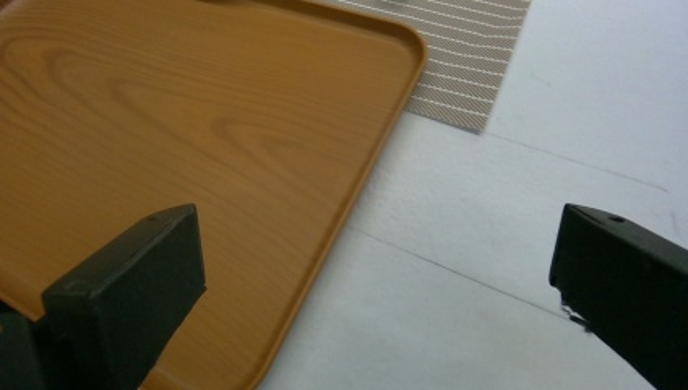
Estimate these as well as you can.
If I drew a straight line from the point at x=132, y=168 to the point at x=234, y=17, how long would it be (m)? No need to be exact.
Roughly 0.15 m in a straight line.

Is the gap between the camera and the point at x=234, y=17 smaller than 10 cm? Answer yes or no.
no

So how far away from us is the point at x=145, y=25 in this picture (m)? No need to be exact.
Around 0.29 m.

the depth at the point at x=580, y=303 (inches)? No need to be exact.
Depth: 3 in.

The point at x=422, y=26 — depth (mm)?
I'd say 267 mm.

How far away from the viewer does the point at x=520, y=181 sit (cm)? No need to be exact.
20 cm or so.

